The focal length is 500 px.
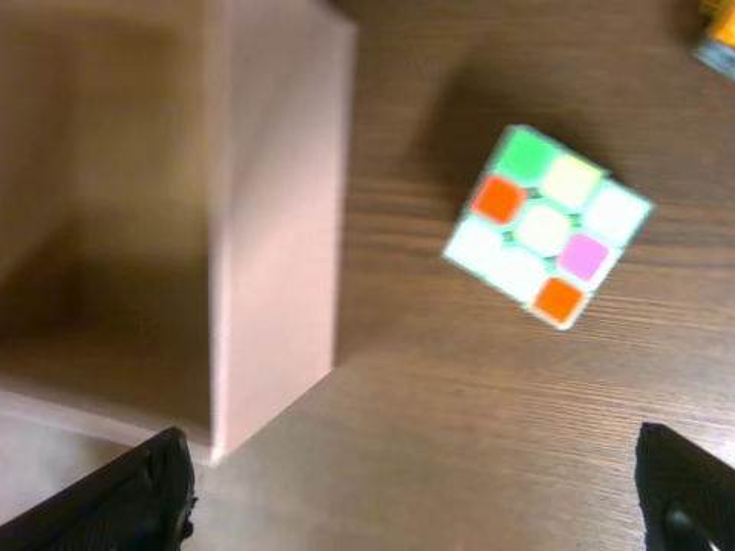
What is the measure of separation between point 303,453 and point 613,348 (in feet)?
0.617

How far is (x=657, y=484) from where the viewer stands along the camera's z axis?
8.3cm

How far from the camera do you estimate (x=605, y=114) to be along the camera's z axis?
217 mm

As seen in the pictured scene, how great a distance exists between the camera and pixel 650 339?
226 millimetres

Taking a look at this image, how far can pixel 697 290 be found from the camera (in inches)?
8.48

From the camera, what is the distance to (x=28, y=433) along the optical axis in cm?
39.1

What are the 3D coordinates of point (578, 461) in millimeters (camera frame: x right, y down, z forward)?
(108, 95, 247)

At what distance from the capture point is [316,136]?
231 mm

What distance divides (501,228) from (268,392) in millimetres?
123

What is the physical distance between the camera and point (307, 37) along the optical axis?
8.41 inches

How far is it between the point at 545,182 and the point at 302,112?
0.356 feet

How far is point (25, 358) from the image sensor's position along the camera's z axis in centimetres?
27.9

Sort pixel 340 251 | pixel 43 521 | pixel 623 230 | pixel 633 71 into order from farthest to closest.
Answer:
pixel 340 251, pixel 633 71, pixel 623 230, pixel 43 521

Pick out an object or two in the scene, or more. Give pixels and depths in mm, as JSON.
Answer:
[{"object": "colour cube", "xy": [548, 227], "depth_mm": 181}]

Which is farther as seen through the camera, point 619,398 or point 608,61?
point 619,398

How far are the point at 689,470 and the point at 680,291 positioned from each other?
174 millimetres

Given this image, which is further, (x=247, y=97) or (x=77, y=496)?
(x=247, y=97)

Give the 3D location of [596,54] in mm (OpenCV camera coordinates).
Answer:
(103, -99, 214)
